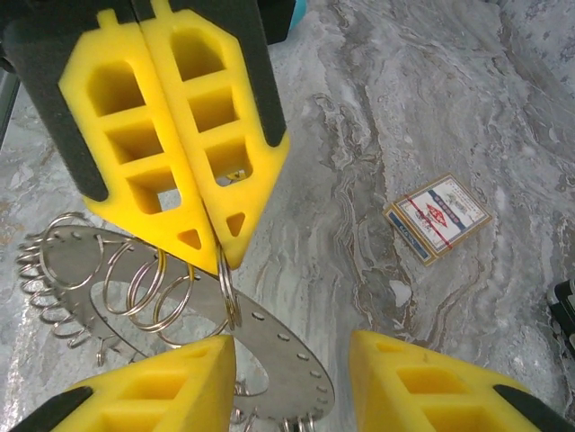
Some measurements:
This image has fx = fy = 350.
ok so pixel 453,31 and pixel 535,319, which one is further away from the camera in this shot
Pixel 453,31
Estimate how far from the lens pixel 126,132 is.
80 mm
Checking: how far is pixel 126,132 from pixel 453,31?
613 mm
